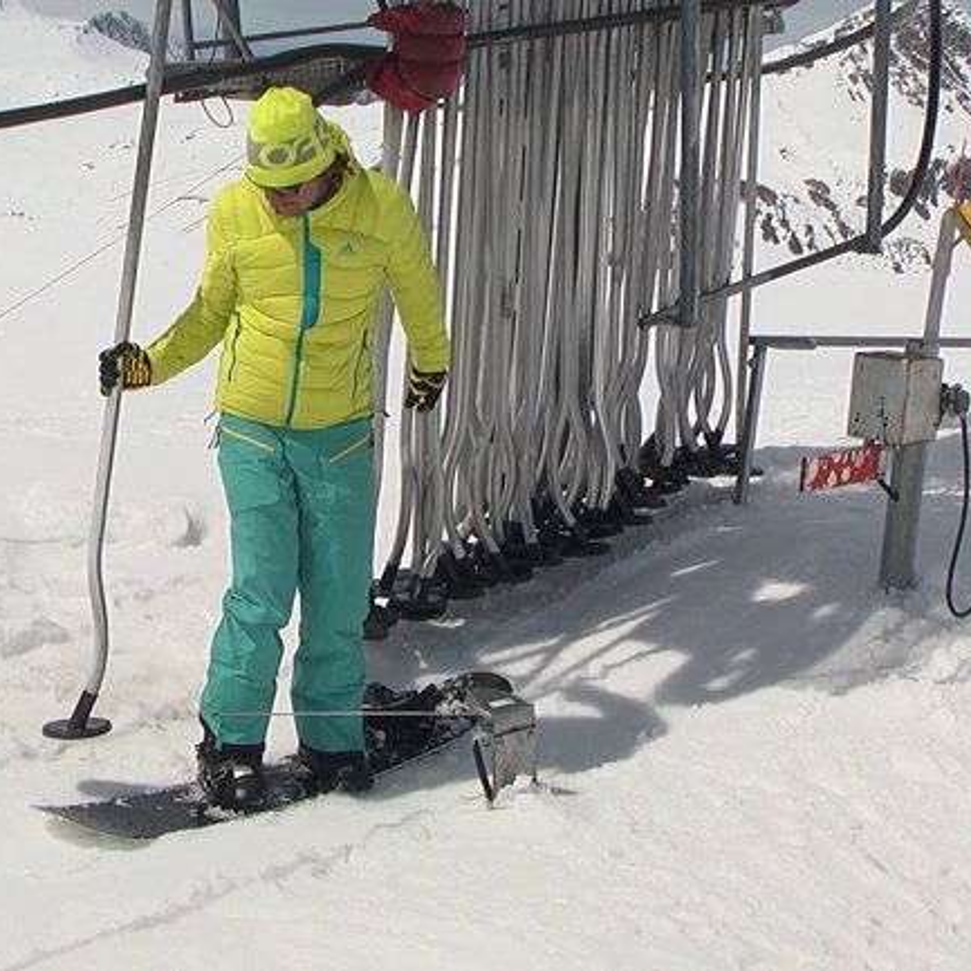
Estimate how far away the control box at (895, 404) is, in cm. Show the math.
Edge pixels: (849, 398), (941, 398)
Physical span ~ 25.5 cm
Span in pixels = 941 - 849 = 92 px
Focal length ~ 1690 px
Distance = focal length * physical span / span in pixels = 1690 * 25.5 / 92 = 468.4 cm
